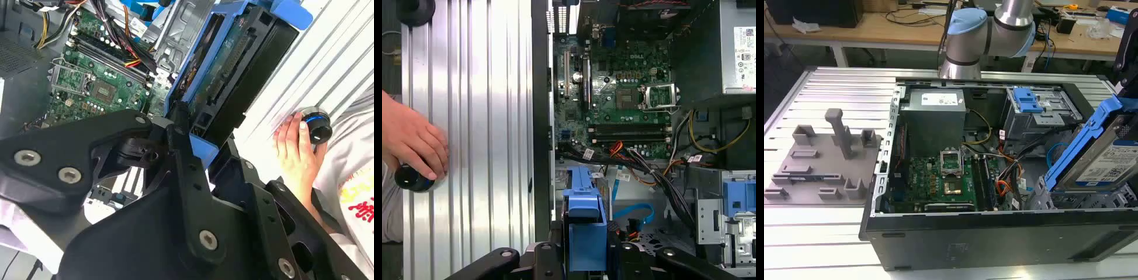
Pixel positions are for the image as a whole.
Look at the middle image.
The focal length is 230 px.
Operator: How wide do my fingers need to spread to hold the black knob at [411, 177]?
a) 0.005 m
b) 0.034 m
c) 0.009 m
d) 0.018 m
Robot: b
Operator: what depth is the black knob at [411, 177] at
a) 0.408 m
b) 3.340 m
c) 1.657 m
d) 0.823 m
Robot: a
